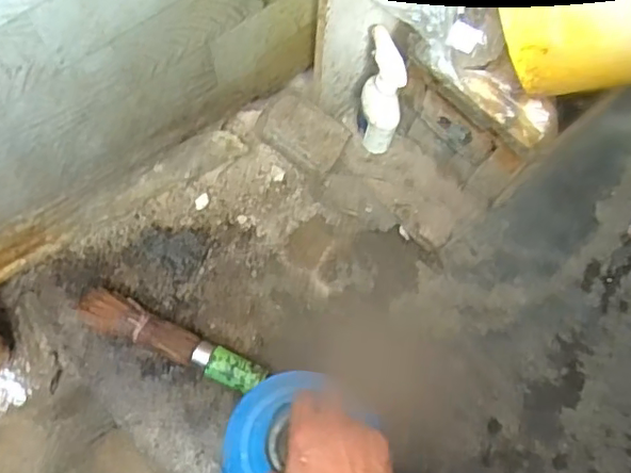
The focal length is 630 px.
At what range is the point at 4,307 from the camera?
1022 mm

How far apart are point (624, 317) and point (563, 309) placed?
9.8cm

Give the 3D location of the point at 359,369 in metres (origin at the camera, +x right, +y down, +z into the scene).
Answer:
(0.068, 0.203, 0.963)

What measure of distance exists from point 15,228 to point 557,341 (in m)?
0.835

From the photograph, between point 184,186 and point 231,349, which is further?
point 184,186

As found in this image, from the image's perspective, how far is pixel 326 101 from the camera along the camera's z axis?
1076 mm

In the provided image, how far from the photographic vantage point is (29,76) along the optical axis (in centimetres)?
66.8

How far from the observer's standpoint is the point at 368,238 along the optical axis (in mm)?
1038

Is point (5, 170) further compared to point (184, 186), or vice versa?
point (184, 186)

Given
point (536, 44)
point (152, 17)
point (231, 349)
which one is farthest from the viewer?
point (231, 349)

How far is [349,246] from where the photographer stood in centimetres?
103.3

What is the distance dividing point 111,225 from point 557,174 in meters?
0.749

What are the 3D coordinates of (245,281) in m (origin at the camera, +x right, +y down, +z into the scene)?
(-0.111, 0.072, 1.003)

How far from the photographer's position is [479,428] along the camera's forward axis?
0.928 meters

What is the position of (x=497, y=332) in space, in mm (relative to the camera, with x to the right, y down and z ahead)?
(289, 154, 1004)

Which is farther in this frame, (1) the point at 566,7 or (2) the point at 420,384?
(2) the point at 420,384

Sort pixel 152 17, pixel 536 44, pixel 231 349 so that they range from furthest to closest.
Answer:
1. pixel 231 349
2. pixel 536 44
3. pixel 152 17

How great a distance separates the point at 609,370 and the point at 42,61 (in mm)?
909

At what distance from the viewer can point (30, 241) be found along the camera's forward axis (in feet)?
3.087

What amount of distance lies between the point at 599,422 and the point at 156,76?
815mm

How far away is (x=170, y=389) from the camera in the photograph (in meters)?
0.929

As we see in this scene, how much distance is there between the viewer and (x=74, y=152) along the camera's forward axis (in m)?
0.809

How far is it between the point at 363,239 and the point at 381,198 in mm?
78
